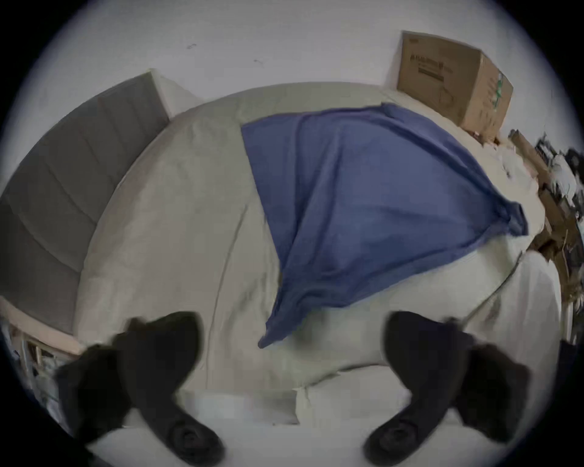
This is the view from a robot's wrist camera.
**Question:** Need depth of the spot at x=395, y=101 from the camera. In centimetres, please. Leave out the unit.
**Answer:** 53.3

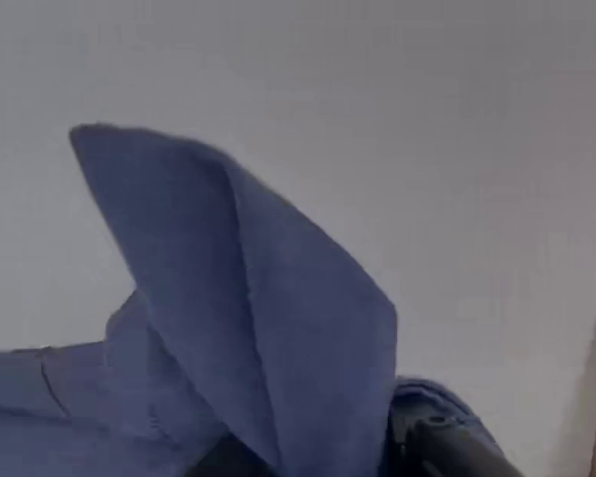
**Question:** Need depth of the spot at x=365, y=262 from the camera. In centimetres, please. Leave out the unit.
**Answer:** 78.9

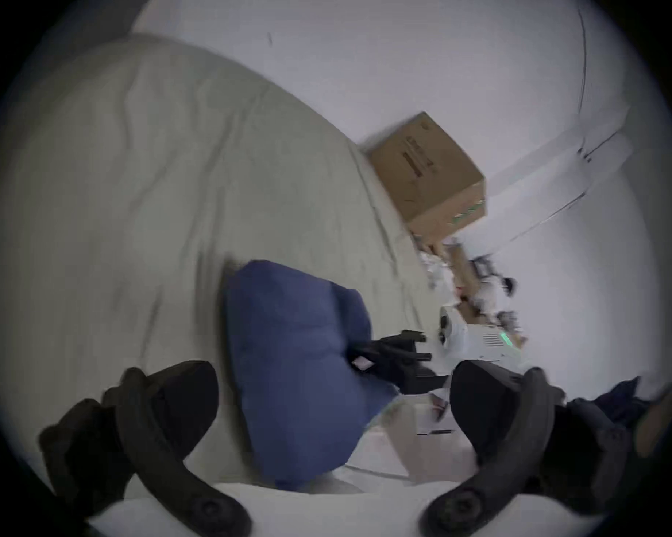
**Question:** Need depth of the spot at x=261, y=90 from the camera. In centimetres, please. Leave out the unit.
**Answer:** 45.7

